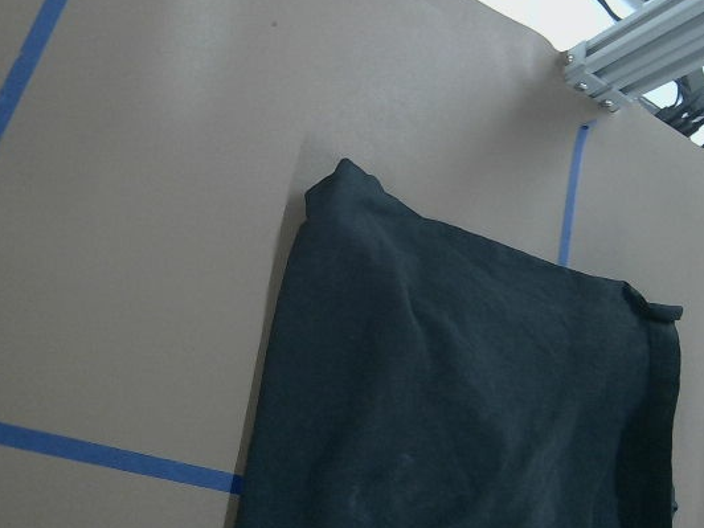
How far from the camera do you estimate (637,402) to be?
50.1 cm

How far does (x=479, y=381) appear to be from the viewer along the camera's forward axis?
0.420 meters

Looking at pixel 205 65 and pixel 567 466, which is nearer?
pixel 205 65

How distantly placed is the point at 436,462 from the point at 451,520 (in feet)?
0.128

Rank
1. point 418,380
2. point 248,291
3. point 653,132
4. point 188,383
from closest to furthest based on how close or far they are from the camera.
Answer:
point 188,383 < point 248,291 < point 418,380 < point 653,132

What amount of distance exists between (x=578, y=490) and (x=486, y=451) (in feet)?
0.326

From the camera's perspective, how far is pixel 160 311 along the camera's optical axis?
343mm

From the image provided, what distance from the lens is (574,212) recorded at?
0.517 m

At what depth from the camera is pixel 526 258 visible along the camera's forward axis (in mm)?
477

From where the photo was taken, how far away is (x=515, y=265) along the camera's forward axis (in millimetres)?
472

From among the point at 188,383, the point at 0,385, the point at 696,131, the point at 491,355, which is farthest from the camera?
the point at 696,131

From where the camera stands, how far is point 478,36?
500 mm

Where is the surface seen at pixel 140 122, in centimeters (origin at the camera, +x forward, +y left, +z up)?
(35.8, 12.3, 8.2)

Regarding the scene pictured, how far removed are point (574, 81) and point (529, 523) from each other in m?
0.360

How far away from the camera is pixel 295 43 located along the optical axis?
1.372 feet

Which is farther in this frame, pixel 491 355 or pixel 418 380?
pixel 491 355

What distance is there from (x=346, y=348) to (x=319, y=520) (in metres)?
0.100

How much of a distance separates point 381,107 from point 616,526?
1.185ft

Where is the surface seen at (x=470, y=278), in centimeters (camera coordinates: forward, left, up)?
(44.5, -8.6, -1.1)

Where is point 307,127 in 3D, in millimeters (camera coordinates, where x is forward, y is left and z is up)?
(412, 30, 91)

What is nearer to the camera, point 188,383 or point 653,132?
point 188,383

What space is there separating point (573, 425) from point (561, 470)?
0.034 meters

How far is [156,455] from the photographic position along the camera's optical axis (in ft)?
1.077
